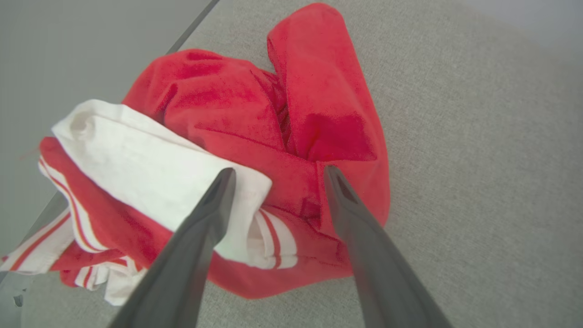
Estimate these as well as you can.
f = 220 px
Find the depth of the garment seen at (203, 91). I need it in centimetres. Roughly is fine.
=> I'd say 15 cm.
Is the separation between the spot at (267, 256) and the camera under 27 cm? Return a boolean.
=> True
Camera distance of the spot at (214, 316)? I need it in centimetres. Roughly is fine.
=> Depth: 16 cm.
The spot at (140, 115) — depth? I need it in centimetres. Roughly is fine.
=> 13 cm.
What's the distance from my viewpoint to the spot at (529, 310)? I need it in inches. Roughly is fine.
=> About 6 in from the camera.
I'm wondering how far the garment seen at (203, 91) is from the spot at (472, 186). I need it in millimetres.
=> That's roughly 220 mm.
